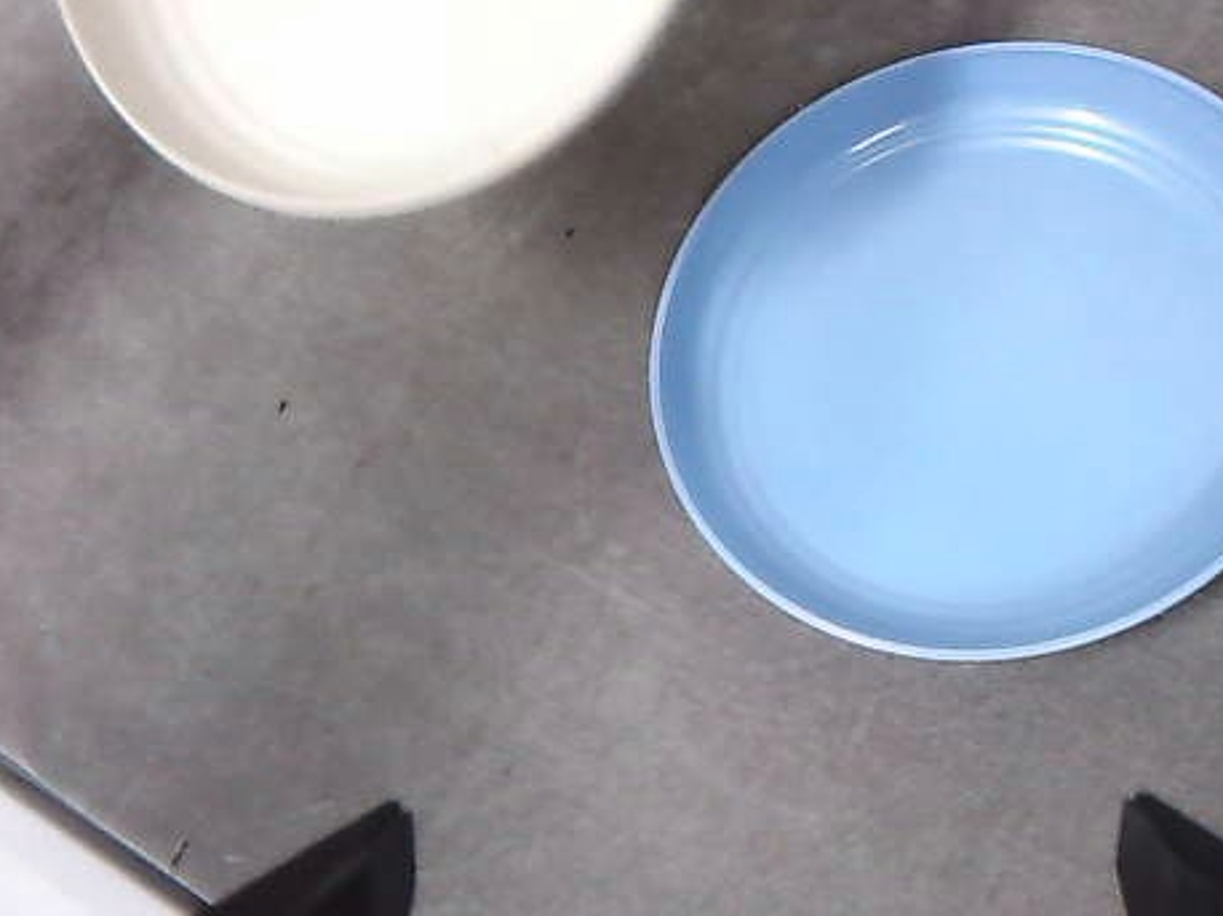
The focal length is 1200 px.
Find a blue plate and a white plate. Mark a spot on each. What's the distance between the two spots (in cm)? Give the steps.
Blue plate: at (1000, 343), depth: about 37.2 cm
White plate: at (359, 33), depth: about 38.4 cm
Difference in the image plane: about 22.5 cm
Depth difference = 38.4 - 37.2 = 1.2 cm
Total distance = sqrt(difference in the image plane^2 + depth difference^2) = sqrt(22.5^2 + 1.2^2) = 22.5 cm
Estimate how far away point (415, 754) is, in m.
0.38
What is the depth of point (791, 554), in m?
0.36
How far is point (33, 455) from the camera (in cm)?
45.8
